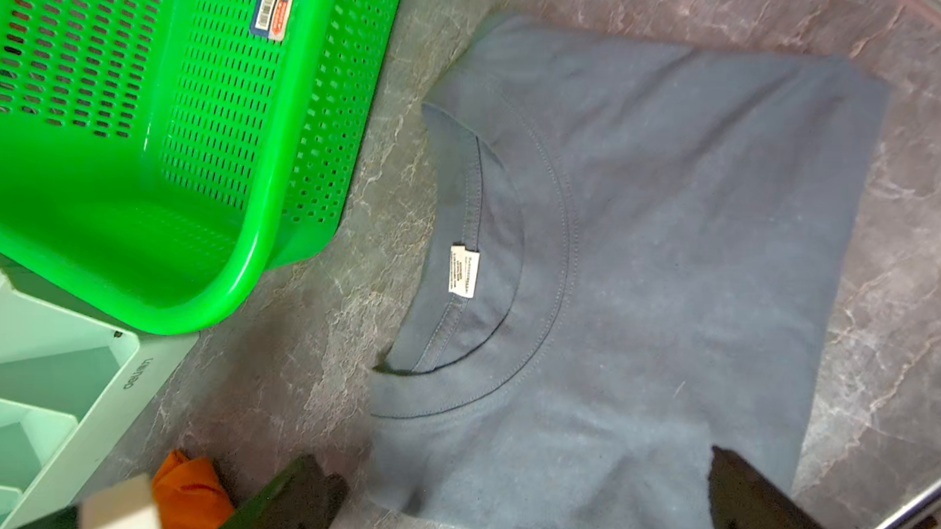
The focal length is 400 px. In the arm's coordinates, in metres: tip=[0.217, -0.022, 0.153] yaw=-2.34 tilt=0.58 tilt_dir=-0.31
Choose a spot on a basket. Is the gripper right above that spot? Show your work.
Basket: at (150, 138)
Going straight down, the gripper lands at: (580, 358)
Gap right in the picture ≈ -0.352 m
Gap up in the picture ≈ 0.146 m
Picture right, in the arm's axes = (cos(yaw), sin(yaw)) = (cos(-2.34), sin(-2.34)) = (-0.696, -0.718)
Picture up, in the arm's axes = (-sin(yaw), cos(yaw)) = (0.718, -0.696)
Move = gap right × picture right + gap up × picture up = -0.352 × (-0.696, -0.718) + 0.146 × (0.718, -0.696) = (0.350, 0.151) m
New position = tip + move = (0.217, -0.022) + (0.350, 0.151) = (0.567, 0.129) m
Length of the move = √(0.350² + 0.151²) = 0.381 m
Lined up (within 0.02 m)? 0.381 ≥ 0.02, so no
